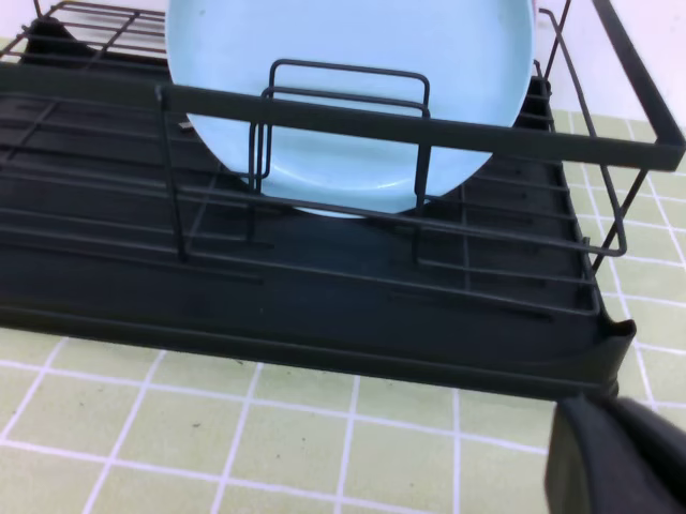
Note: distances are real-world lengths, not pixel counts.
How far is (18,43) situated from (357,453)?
0.425 m

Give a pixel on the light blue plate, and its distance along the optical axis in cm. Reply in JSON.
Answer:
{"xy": [354, 86], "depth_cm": 35.1}

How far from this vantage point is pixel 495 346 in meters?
0.321

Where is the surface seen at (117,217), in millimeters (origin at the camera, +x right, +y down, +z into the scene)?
(-123, -33, 375)

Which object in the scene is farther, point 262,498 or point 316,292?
point 316,292

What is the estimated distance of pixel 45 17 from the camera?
50.9 centimetres

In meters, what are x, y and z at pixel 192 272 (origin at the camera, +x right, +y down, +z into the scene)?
(-0.073, -0.002, 0.344)

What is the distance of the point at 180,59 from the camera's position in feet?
1.130

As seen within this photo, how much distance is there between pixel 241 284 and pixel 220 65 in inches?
4.59

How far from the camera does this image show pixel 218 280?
341 mm

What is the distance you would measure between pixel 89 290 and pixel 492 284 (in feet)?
0.690

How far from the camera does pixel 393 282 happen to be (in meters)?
0.341

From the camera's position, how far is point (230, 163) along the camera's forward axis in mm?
372

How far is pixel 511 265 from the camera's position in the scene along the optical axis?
14.41 inches

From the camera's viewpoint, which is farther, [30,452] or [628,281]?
[628,281]

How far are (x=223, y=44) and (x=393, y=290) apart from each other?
0.157 meters

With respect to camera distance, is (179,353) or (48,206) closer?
(179,353)

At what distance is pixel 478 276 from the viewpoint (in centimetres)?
35.7
